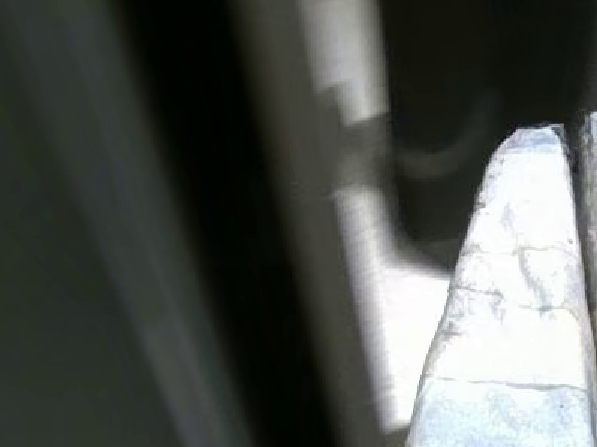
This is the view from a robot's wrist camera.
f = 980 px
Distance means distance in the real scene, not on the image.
Can you estimate how far the spot at pixel 424,114 is from the spot at pixel 154,408? 10.0 in
How far off is the spot at pixel 437,17 from whoever took this picture? 15.7 in
From the camera's point of view, is the spot at pixel 419,160 or the spot at pixel 133,293 farther away? the spot at pixel 419,160
Which would the camera see as farther away: the spot at pixel 154,408 or the spot at pixel 304,79? the spot at pixel 304,79
Which is the far one, the spot at pixel 424,114 or the spot at pixel 213,361? the spot at pixel 424,114
Can you estimate how far the spot at pixel 304,79 is from the spot at pixel 133,293? 3.8 in
How far would I have to move to get from the spot at pixel 213,361 to the spot at pixel 437,17 in a straight line? 8.3 in
